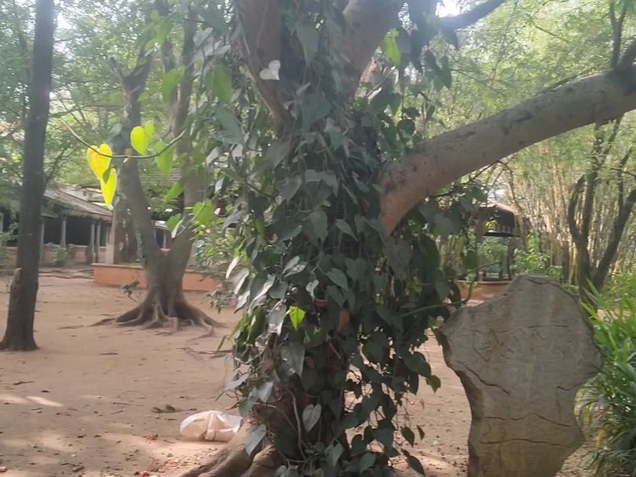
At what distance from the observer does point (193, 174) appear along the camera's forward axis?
141 inches

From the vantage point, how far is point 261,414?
3298 mm

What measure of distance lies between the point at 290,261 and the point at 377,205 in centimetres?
52

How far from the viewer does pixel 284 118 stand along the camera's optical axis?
318 cm

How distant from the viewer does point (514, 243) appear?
15.9 metres

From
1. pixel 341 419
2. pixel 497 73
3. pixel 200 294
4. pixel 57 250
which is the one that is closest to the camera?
pixel 341 419

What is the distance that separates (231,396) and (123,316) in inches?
260

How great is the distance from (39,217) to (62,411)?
12.6ft

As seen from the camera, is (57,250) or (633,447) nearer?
(633,447)

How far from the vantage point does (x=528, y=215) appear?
46.4ft

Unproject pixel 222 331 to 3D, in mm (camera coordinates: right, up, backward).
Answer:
(-1565, -1518, -11243)

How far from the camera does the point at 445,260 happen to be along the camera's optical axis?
3715 mm

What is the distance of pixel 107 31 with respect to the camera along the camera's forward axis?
11.3m

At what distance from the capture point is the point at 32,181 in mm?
8334

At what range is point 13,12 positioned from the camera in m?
11.9

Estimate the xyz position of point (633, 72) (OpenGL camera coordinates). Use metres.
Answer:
(1.58, 0.83, -3.48)

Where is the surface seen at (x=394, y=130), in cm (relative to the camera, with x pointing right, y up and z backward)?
(39, 55, -350)

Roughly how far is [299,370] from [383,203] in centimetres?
92

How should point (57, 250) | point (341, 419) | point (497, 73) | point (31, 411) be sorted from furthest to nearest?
point (57, 250) > point (497, 73) > point (31, 411) > point (341, 419)

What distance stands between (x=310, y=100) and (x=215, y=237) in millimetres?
2923

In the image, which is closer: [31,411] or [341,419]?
[341,419]

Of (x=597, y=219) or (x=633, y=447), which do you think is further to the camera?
(x=597, y=219)

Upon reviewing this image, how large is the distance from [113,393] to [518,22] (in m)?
7.88
